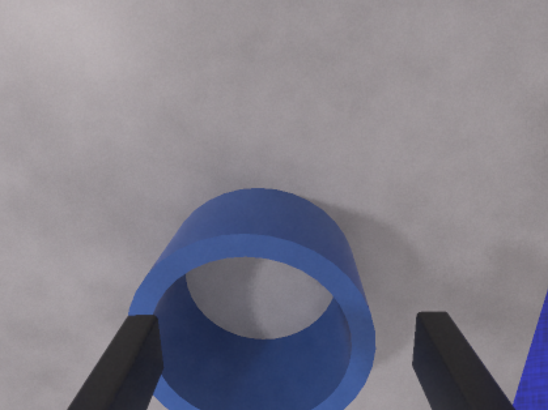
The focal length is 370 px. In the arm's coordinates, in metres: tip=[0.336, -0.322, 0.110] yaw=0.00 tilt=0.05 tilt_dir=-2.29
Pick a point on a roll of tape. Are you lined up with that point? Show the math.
Roll of tape: at (256, 370)
Spot straight below the gripper: (289, 226)
Offset right in the image ≈ -0.016 m
Offset up in the image ≈ -0.065 m
Image right, in the arm's axes = (cos(yaw), sin(yaw)) = (cos(0.00), sin(0.00)) = (1.000, 0.000)
Image up, in the arm's axes = (-sin(yaw), cos(yaw)) = (0.000, 1.000)
Move = offset right × image right + offset up × image up = -0.016 × (1.000, 0.000) + (-0.065) × (0.000, 1.000) = (-0.016, -0.065) m
Target = tip + move = (0.336, -0.322) + (-0.016, -0.065) = (0.320, -0.387) m
Length of the move = √((-0.016)² + (-0.065)²) = 0.067 m
Lined up (within 0.02 m)? 0.067 ≥ 0.02, so no
